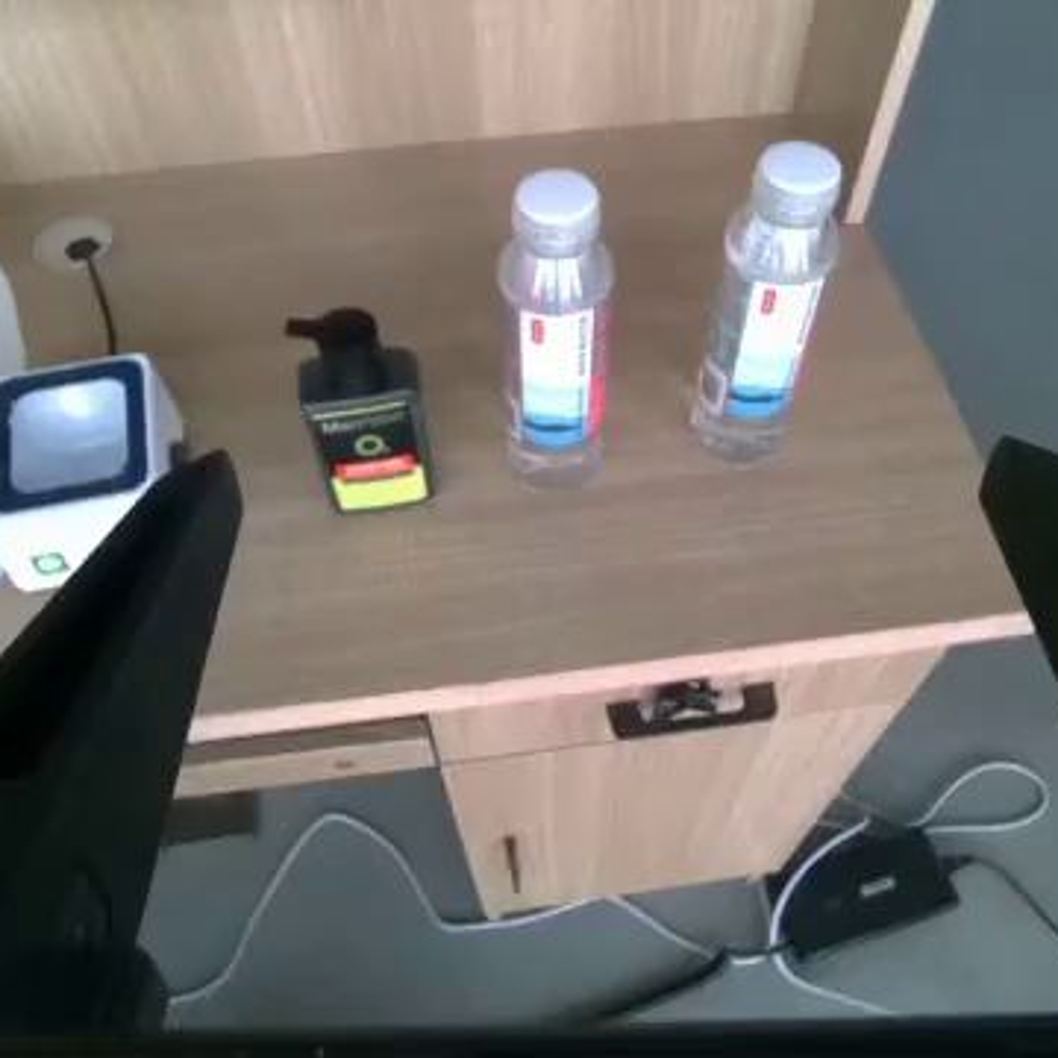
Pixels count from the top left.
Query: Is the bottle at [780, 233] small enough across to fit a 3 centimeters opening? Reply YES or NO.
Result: NO.
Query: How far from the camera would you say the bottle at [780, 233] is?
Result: About 46.0 centimeters.
